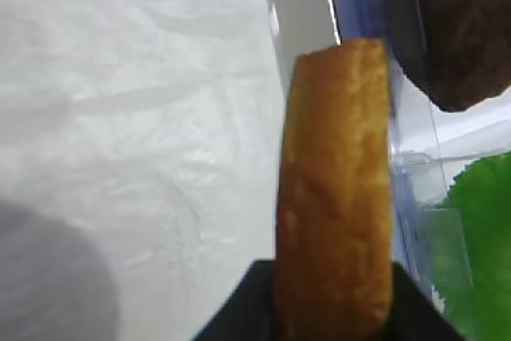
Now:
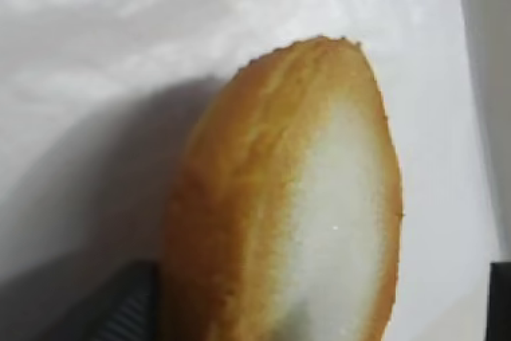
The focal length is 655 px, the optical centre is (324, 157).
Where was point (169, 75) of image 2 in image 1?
[0, 174]
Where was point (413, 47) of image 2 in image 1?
[244, 162]
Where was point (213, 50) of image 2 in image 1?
[45, 155]
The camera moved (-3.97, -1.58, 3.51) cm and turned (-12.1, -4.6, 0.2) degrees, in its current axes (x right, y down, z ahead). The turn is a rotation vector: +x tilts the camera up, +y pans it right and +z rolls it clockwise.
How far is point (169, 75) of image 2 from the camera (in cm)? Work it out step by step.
Same point in image 1: (0, 174)
Lens distortion: small
Corrected for the turn = (0, 174) rotated by (12.1, 4.6, -0.2) degrees = (58, 37)
Parallax in x = 58 − 169 = -111 px
Pixels from centre = 58 − 324 = -266 px
Depth = (focal length × move right − pixels from centre × move ahead) / parallax = (655 × (-3.97) − (-266) × 3.51) / (-111) = (-2600.35 − (-933.66)) / (-111) = -1666.69 / (-111) = 15.0 cm
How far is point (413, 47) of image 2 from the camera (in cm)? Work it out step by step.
Same point in image 1: (244, 162)
Lens distortion: small
Corrected for the turn = (244, 162) rotated by (12.1, 4.6, -0.2) degrees = (296, 22)
Parallax in x = 296 − 413 = -117 px
Pixels from centre = 296 − 324 = -28 px
Depth = (focal length × move right − pixels from centre × move ahead) / parallax = (655 × (-3.97) − (-28) × 3.51) / (-117) = (-2600.35 − (-98.28)) / (-117) = -2502.07 / (-117) = 21.4 cm
